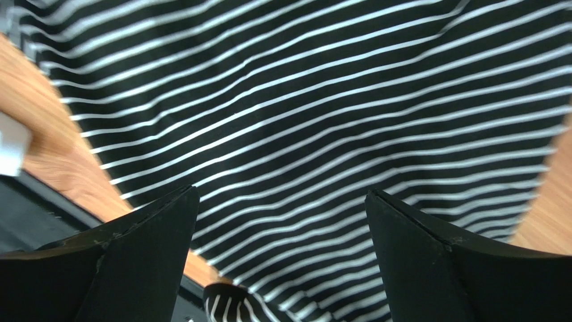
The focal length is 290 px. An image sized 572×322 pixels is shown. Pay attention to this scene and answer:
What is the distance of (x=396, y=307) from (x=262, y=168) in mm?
112

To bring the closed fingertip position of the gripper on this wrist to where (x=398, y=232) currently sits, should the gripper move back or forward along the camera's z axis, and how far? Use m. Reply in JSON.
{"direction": "back", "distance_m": 0.044}

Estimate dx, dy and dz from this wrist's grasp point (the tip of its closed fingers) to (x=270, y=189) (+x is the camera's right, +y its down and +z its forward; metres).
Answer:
(-0.008, 0.002, 0.043)

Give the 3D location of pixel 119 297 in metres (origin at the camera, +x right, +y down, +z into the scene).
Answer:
(-0.045, 0.038, 0.080)

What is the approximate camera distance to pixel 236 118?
0.19 m

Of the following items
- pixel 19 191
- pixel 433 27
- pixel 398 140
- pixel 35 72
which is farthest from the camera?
pixel 19 191

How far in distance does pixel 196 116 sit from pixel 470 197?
182 mm

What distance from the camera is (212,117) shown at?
0.19 metres

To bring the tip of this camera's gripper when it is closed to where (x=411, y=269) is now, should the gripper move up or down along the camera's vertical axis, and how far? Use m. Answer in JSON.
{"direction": "down", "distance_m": 0.019}

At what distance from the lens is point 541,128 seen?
0.517 ft

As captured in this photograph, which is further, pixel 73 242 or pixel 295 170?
pixel 295 170

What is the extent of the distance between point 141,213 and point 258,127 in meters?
0.10

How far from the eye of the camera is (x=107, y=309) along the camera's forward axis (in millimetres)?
75

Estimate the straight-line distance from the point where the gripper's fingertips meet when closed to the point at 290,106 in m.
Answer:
0.06

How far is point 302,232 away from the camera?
0.19m

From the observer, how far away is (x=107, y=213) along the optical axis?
0.787 ft

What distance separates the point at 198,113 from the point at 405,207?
0.454ft

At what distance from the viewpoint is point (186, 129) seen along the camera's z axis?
194mm

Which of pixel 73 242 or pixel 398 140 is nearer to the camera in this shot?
pixel 73 242

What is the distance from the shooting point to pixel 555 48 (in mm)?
144

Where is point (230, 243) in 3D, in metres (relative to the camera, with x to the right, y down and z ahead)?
(-0.033, 0.053, 0.183)

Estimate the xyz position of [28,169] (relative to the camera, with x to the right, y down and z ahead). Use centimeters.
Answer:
(-21.0, 0.8, 23.6)

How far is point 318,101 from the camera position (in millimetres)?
174

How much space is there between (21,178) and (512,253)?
32.6cm

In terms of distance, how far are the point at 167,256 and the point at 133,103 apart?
124mm

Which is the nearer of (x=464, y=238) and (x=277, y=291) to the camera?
(x=464, y=238)

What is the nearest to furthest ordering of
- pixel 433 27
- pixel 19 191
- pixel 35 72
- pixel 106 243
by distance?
pixel 106 243
pixel 433 27
pixel 35 72
pixel 19 191
